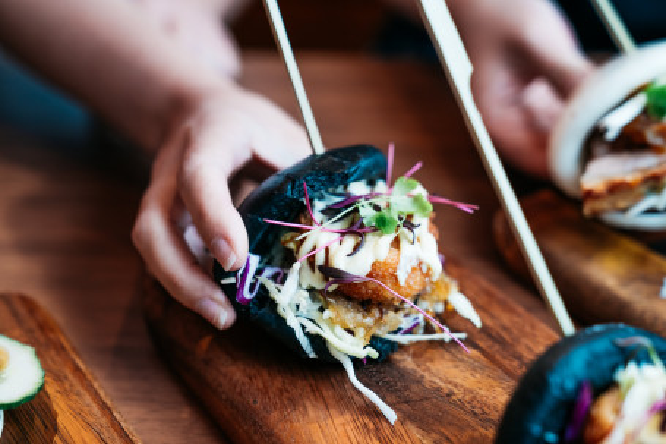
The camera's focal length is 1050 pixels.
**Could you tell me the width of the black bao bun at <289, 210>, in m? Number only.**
0.087

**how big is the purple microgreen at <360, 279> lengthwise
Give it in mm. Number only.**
70

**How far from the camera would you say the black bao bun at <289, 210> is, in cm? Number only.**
44.4

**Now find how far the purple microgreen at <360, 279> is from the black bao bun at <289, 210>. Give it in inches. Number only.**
1.7

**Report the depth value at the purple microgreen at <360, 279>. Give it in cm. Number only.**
43.1

